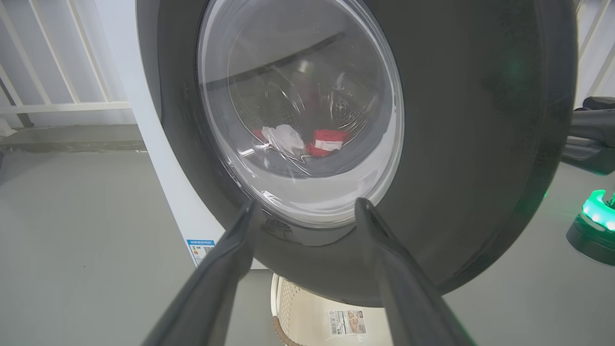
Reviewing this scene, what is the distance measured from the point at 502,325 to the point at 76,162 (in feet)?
5.930

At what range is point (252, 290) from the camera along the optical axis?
59.3cm

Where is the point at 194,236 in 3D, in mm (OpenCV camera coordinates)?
(-269, 163, 555)

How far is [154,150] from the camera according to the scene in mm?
432

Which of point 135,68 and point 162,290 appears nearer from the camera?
point 135,68

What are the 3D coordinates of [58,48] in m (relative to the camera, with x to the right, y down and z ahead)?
(-1.125, -0.548, 0.977)

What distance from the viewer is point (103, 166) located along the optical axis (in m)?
1.129

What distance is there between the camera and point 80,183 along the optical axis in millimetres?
1008

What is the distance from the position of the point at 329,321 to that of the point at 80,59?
1.478 metres

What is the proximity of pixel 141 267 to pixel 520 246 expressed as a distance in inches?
44.45

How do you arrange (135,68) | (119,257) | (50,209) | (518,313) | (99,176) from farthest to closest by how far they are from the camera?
1. (99,176)
2. (50,209)
3. (119,257)
4. (518,313)
5. (135,68)

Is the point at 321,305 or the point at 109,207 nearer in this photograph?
the point at 321,305

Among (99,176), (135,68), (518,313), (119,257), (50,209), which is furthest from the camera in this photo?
(99,176)

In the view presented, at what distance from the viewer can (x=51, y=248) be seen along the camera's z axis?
2.331 ft

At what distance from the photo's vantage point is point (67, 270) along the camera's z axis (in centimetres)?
64.1

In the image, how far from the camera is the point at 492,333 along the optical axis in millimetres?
492

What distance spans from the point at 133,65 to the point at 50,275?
71.6 centimetres

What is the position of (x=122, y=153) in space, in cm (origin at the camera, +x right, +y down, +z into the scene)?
(-100.3, -8.3, 123.7)

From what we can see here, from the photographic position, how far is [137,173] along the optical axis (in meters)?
1.078

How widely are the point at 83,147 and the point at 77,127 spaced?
0.500ft

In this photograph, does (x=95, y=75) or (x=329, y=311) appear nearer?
(x=329, y=311)

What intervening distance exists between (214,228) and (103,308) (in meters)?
0.359

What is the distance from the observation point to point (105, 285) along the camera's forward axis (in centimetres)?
60.4
